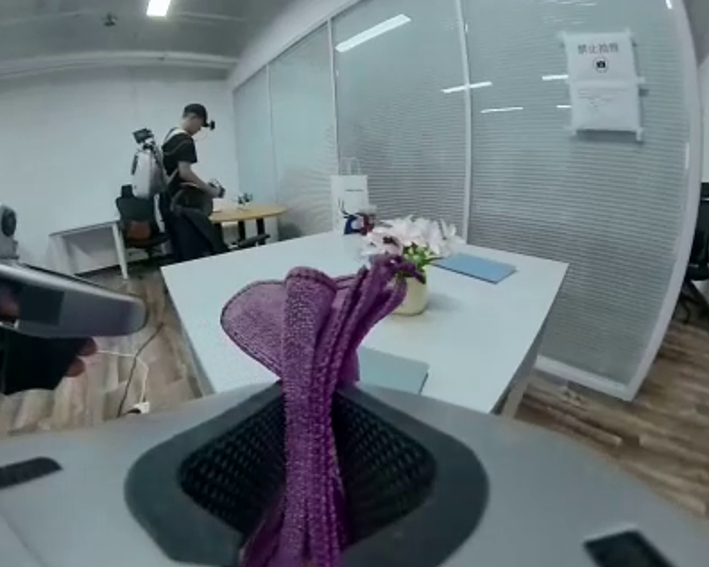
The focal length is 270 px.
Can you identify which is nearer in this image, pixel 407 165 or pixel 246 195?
pixel 407 165

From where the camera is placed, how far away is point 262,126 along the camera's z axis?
9.578 ft

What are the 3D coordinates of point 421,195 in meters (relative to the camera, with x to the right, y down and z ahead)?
(0.446, -0.561, 1.696)

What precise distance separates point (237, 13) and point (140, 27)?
53.35 inches

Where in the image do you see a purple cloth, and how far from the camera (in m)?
(305, 342), 0.101 m

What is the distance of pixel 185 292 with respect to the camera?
2.077 feet

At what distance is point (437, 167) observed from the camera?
1554 millimetres

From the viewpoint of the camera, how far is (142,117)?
2637 mm

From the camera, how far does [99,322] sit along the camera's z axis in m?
0.116

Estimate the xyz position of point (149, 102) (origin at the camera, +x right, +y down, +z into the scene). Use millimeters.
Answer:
(-2846, -2548, 2639)

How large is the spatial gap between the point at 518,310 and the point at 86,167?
14.750 feet

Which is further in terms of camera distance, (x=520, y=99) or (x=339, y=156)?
(x=339, y=156)

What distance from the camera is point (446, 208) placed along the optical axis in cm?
159.4

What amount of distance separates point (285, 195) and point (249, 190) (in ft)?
3.362

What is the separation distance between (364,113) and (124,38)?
3.586 meters

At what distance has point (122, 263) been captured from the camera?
106.27 inches

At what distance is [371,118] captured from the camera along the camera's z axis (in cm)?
179.6

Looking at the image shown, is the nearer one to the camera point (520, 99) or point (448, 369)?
point (448, 369)
